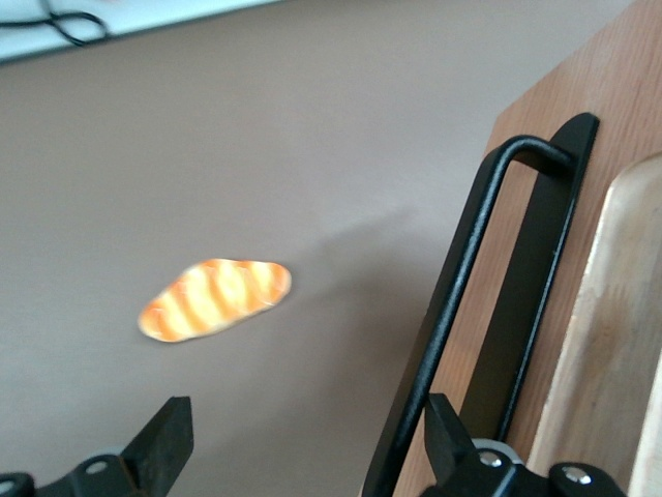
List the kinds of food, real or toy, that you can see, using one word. Bread
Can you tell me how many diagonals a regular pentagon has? Five diagonals
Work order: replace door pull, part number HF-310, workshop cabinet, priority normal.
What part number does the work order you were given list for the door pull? HF-310
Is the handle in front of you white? No, the handle is black.
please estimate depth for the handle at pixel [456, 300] 146 mm
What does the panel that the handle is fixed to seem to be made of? It seems to be made of wood.
